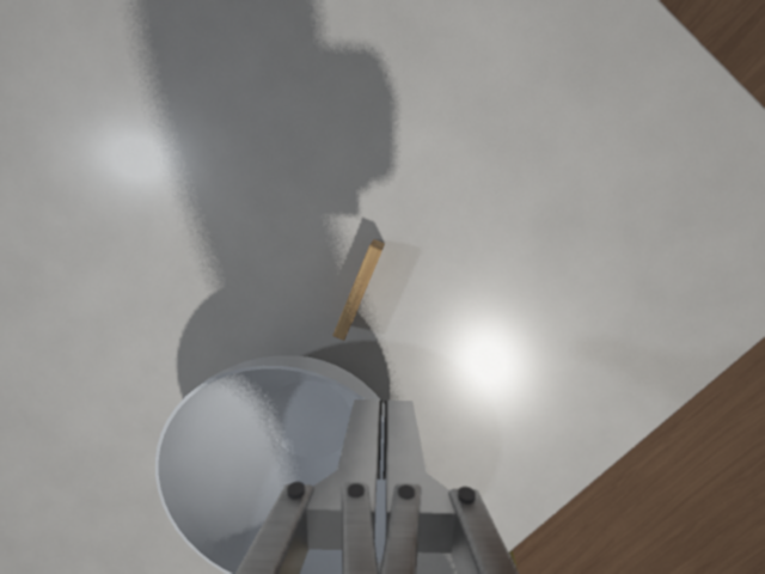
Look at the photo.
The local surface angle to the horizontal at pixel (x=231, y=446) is 50°.
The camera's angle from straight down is 14°.
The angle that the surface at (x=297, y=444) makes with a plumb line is 90°.
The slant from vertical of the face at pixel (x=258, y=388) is 45°.
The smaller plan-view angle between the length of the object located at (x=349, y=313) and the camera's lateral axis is 67°.
